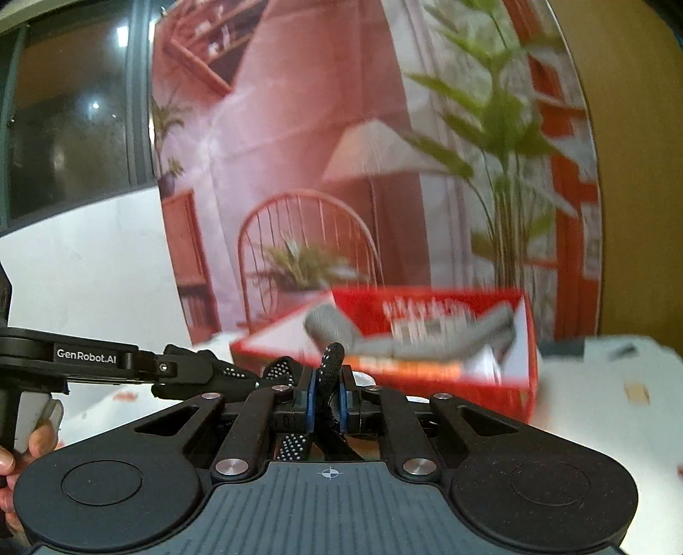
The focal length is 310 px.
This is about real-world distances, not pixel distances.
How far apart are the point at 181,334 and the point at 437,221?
3.597 ft

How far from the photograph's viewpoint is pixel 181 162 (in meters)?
0.904

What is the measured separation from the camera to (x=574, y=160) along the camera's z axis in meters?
0.447

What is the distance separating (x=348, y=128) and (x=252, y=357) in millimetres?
562

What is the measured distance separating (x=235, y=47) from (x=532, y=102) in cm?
78.8

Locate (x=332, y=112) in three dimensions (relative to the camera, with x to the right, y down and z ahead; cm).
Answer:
(1.6, -43.0, 64.9)

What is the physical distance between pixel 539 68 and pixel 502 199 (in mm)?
311

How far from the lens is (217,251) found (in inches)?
36.85

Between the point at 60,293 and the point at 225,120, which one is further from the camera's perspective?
the point at 60,293

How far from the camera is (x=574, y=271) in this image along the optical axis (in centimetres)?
51.4

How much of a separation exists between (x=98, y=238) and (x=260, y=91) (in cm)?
87.5

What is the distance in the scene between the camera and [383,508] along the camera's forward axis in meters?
0.047

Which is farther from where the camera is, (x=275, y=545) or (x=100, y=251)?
(x=100, y=251)

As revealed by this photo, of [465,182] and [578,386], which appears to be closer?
[578,386]

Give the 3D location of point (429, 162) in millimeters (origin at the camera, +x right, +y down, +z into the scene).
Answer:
(214, -283, 596)

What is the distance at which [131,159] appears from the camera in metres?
1.198

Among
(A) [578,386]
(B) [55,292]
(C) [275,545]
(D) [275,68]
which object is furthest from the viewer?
(B) [55,292]

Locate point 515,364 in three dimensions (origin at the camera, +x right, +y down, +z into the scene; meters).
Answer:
(0.183, 0.061, 0.268)

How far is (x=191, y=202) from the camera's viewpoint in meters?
0.930

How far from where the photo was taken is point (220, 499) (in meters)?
0.048

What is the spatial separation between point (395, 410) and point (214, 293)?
0.989m

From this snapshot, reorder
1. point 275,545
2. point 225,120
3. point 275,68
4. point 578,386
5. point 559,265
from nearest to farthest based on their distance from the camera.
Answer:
point 275,545 → point 578,386 → point 559,265 → point 275,68 → point 225,120

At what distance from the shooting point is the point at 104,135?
1.107 metres
